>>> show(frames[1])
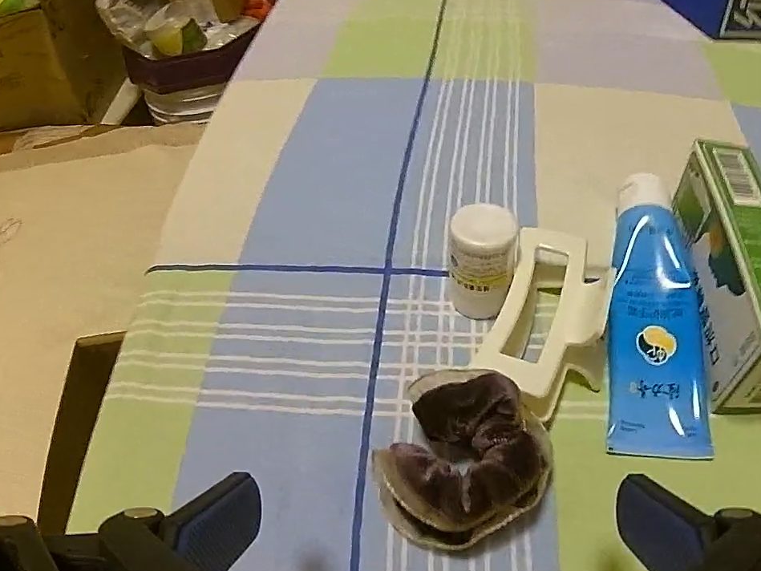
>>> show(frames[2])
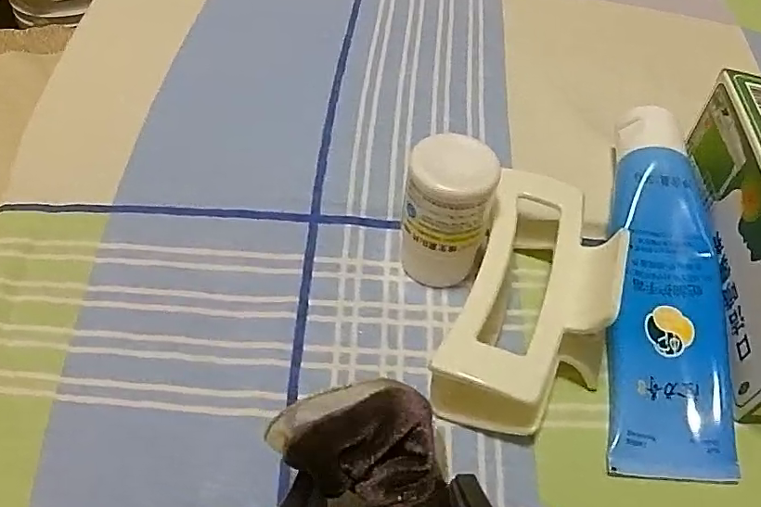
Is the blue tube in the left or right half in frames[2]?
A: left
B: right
B: right
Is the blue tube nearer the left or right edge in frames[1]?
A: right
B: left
A: right
